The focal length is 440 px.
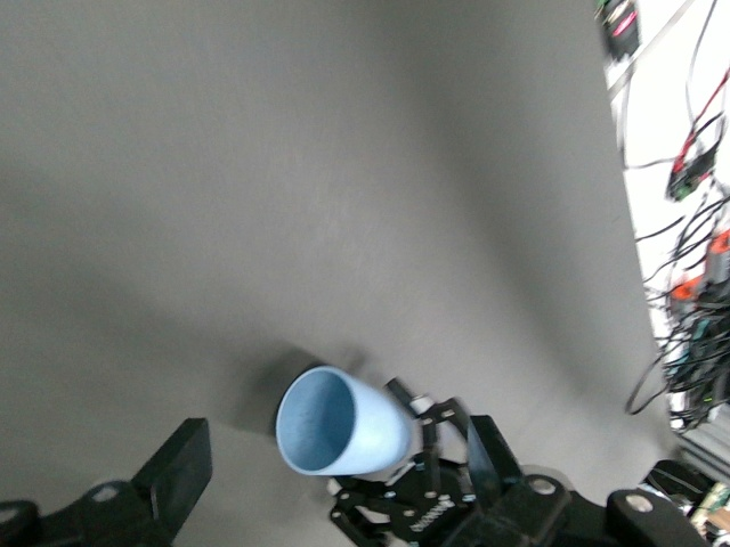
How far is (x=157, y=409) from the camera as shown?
297 millimetres

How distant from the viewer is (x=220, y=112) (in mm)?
249

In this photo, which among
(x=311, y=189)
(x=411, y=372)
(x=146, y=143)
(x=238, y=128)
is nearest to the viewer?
(x=146, y=143)

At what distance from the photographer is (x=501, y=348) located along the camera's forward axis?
51.6 cm

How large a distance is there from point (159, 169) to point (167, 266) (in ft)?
0.189

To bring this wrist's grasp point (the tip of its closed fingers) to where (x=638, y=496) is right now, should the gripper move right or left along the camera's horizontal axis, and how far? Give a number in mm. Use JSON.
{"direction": "right", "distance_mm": 71}

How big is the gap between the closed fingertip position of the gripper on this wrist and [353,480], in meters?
0.232

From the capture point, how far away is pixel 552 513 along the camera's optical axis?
9.6cm

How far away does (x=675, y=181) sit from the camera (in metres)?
0.612

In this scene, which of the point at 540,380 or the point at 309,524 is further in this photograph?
the point at 540,380

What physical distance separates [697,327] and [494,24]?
82.4cm

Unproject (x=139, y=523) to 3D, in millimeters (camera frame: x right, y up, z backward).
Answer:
(-47, -50, -89)

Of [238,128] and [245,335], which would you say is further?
[245,335]

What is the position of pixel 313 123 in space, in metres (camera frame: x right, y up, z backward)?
(-0.035, 0.099, -0.283)

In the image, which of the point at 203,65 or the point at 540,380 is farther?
the point at 540,380

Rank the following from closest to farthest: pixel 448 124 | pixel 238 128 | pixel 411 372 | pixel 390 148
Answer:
pixel 238 128 → pixel 390 148 → pixel 448 124 → pixel 411 372

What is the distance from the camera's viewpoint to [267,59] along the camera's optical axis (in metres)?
0.253

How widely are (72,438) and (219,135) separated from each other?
0.207 m

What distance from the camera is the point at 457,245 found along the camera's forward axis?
1.331 ft

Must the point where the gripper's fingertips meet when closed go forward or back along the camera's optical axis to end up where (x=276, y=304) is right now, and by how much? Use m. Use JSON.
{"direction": "forward", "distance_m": 0.155}

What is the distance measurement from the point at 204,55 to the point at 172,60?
0.017m

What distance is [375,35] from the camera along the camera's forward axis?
0.931 ft

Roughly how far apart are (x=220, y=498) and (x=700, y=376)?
3.583 feet

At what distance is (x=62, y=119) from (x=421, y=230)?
0.832 ft

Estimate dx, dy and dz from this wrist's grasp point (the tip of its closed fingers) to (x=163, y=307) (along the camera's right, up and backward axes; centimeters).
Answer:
(-11.7, 4.4, -10.9)

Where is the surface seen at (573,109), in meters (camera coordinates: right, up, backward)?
(0.198, 0.163, -0.425)

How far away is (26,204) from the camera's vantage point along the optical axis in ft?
0.706
